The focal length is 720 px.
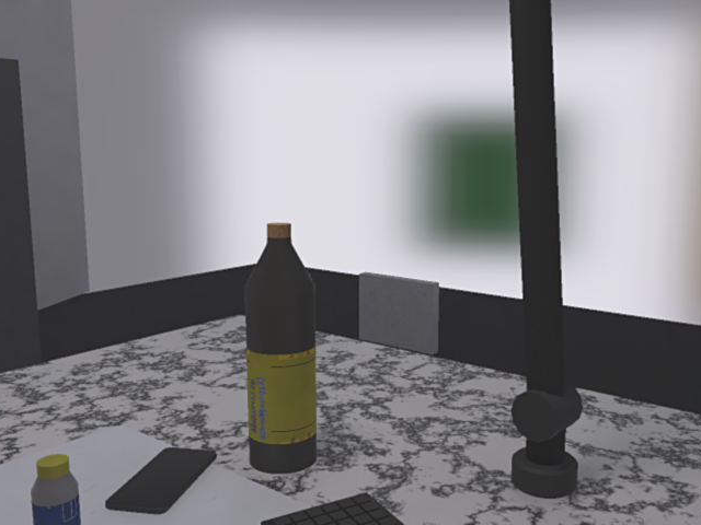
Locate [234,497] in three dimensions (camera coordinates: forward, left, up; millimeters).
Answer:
(845, 135, -275)

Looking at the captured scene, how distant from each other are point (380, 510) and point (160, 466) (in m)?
0.30

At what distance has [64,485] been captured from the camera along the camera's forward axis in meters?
0.73

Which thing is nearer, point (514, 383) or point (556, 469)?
point (556, 469)

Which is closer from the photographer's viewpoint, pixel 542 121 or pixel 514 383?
pixel 542 121

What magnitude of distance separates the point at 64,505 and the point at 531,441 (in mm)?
515

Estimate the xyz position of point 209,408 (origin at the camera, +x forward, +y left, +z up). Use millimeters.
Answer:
(1128, 219, -228)

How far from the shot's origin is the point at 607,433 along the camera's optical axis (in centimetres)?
101.3

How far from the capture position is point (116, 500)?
0.82 m

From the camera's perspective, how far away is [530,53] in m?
0.79

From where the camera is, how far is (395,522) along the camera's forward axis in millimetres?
751

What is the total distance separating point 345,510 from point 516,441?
0.32 meters

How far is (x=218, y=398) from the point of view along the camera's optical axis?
3.840ft

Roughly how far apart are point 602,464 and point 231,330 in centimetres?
89.9

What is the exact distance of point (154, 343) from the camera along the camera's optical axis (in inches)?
58.61

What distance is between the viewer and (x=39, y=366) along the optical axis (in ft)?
4.41
